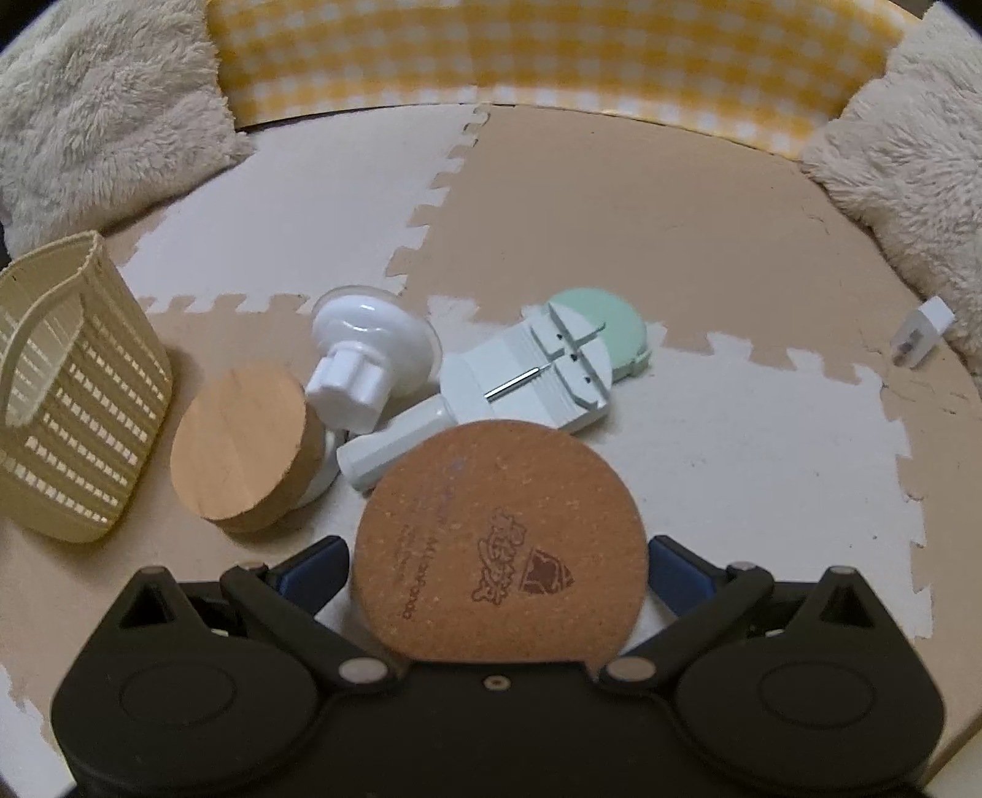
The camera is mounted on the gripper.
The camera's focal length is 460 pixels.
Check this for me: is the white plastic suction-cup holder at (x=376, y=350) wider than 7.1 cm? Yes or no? no
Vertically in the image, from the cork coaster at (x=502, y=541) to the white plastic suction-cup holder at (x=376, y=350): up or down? up
